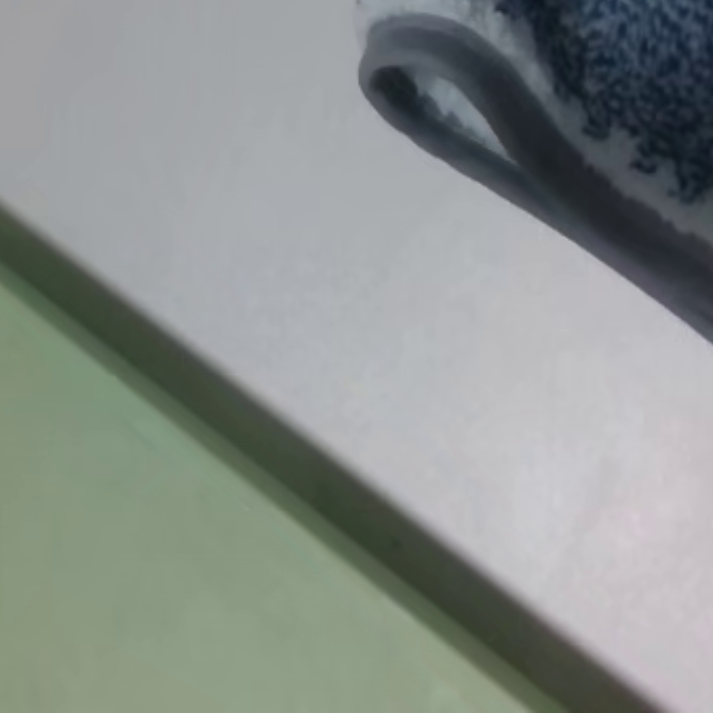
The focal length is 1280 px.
Along the approach axis, how far is the towel @ x=673, y=281 ahead of the jaws? Round it.

5 cm

sideways and vertical correction to aim the gripper at the towel @ x=673, y=281? Round it.

5 cm to the right, 0 cm up

